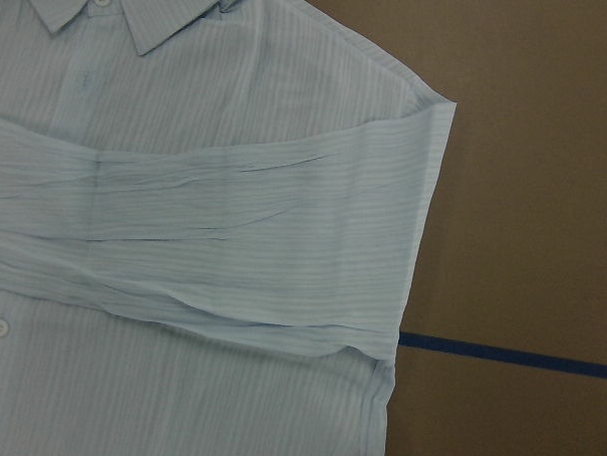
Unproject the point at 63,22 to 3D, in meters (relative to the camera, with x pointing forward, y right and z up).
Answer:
(0.347, -0.180, 0.154)

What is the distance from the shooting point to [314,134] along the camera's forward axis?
35.1 cm

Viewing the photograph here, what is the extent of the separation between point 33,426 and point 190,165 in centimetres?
20.9

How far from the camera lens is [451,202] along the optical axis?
0.353m

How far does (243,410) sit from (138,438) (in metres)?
0.073

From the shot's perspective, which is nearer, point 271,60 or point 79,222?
point 79,222

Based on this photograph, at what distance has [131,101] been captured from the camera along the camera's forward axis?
34.7cm

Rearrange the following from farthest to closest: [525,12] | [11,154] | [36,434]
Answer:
[525,12] > [11,154] > [36,434]

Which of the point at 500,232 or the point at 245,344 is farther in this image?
the point at 500,232

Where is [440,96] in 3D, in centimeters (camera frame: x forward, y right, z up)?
(36.1, 10.7, 10.2)

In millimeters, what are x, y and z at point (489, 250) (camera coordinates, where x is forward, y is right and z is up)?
(350, 140, -17)

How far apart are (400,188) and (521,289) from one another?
11.9 centimetres

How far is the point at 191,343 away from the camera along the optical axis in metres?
0.327

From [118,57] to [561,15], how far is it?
353 mm

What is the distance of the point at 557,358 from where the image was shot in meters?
0.344

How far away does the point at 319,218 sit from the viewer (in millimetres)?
342

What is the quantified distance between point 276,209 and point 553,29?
268 millimetres

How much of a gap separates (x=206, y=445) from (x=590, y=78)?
0.404 metres

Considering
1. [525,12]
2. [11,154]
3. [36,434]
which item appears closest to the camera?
[36,434]

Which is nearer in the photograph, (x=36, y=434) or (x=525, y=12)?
(x=36, y=434)

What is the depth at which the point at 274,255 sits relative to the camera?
0.338 m

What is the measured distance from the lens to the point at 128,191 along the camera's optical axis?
339mm

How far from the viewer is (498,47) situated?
1.210 ft
